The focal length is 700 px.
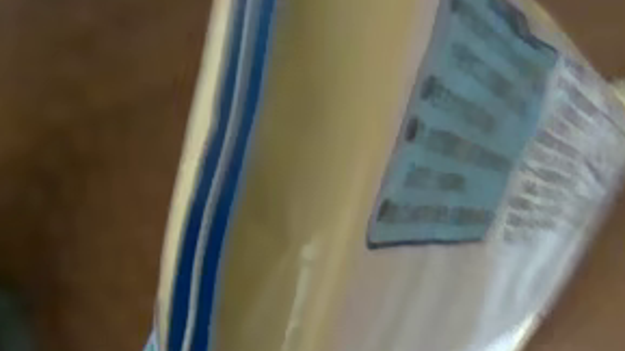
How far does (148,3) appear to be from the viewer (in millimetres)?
392

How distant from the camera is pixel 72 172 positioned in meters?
0.422

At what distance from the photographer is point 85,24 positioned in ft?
1.381

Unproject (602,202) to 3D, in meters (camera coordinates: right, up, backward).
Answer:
(0.098, -0.010, -0.257)

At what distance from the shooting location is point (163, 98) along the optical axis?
1.252 ft

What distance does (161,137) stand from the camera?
1.251 feet

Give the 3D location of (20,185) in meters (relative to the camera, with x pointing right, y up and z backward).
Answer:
(-0.196, -0.006, -0.451)

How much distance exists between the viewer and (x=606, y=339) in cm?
25.9

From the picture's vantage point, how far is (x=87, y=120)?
0.416 m

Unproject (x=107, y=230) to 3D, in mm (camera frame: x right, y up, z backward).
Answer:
(-122, -32, -403)

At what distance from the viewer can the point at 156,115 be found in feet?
1.261

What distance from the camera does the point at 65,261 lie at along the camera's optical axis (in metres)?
0.422
